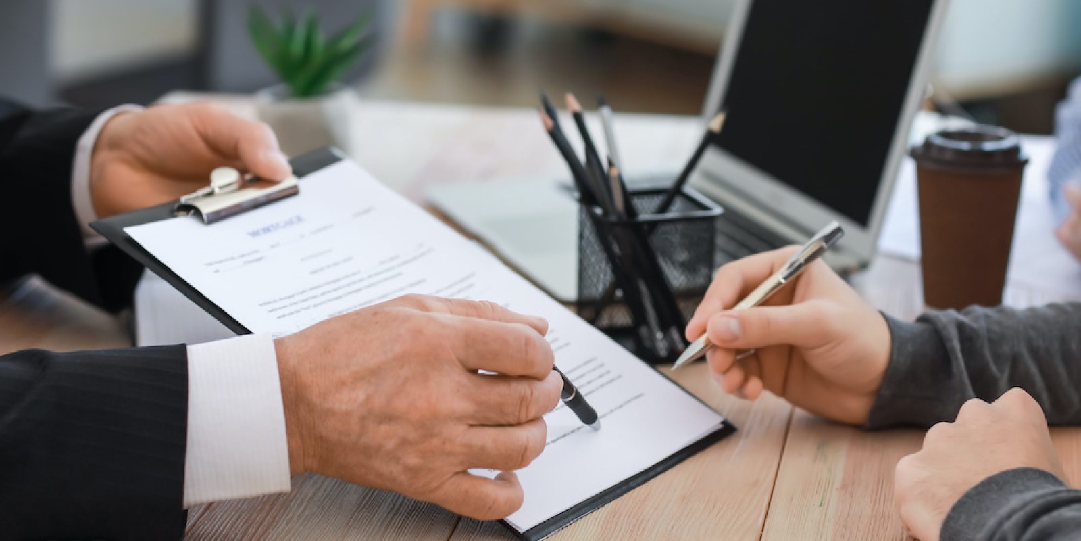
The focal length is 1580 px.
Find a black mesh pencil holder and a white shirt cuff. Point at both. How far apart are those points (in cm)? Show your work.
Black mesh pencil holder: pixel (668, 249), depth ≈ 88.8 cm
White shirt cuff: pixel (234, 421), depth ≈ 69.6 cm
Gap across the image ≈ 22.1 cm
Depth gap = 88.8 - 69.6 = 19.2 cm
Distance = √(gap across the image² + depth gap²) = √(22.1² + 19.2²) = 29.3 cm
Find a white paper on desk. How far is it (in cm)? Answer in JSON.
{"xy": [428, 260], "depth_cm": 83.8}
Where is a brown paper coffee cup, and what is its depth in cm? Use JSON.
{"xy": [967, 212], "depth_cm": 91.9}
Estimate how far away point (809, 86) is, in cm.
106.1
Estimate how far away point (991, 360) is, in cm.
81.2
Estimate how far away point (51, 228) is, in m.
0.94
